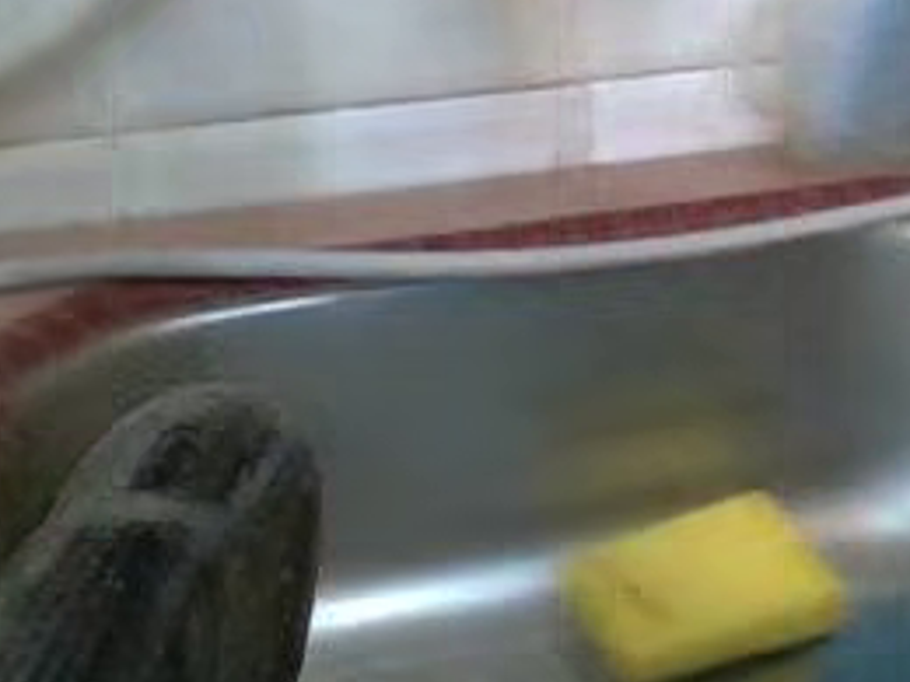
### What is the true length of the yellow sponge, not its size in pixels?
96 mm end to end.

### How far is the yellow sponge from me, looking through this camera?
538 mm, roughly.

